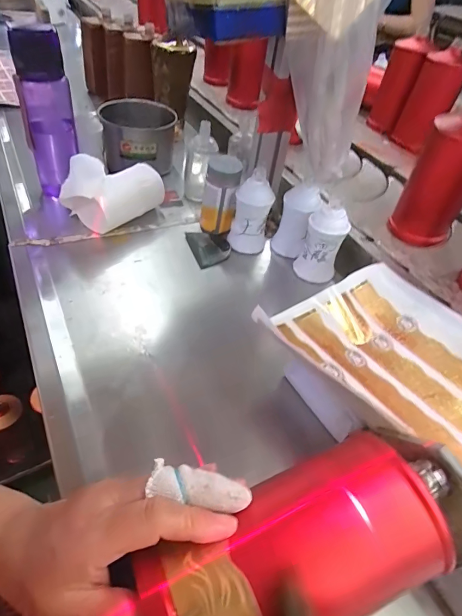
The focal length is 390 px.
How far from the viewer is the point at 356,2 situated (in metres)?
0.419

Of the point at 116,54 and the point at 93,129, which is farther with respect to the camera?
the point at 116,54

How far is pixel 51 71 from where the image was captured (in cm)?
51.9

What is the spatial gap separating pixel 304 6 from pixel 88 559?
525mm

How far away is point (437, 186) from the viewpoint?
0.592m

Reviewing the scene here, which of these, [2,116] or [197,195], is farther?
[2,116]

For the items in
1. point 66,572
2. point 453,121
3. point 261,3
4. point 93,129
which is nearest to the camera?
point 66,572

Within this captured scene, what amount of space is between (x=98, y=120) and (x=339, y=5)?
41.6 cm

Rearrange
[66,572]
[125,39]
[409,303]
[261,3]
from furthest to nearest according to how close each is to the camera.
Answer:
[125,39] > [409,303] > [261,3] > [66,572]

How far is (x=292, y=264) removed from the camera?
2.027 feet

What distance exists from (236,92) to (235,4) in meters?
0.692

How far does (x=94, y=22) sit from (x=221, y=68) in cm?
31.2

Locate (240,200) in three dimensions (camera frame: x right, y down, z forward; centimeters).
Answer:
(1.2, -15.2, 56.7)

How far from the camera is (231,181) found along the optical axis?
590mm

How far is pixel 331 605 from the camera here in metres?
0.204

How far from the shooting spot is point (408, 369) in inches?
16.46

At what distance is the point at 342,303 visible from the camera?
0.448 m

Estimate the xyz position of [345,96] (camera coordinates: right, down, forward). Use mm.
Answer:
(122, -228, 446)

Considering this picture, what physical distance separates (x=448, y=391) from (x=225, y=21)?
1.434 ft

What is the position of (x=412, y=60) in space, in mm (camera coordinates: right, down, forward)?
(367, -503, 853)

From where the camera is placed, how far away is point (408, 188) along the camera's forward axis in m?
0.619

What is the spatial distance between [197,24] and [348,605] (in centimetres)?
53.6

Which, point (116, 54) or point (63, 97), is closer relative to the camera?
point (63, 97)
